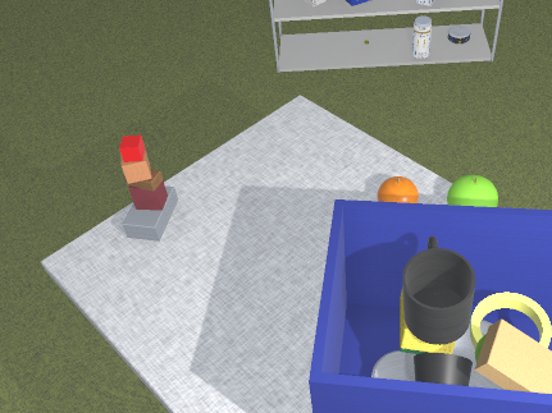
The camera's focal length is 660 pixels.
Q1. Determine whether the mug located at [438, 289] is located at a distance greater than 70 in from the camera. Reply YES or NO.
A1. NO

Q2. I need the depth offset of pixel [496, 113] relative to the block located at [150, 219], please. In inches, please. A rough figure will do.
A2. 46

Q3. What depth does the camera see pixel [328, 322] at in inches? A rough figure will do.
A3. 29

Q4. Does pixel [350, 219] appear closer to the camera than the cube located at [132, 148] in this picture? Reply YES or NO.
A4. YES

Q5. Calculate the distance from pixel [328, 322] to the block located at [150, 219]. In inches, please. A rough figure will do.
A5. 19

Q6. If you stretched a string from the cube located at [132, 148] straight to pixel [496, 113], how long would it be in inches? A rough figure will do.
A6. 64

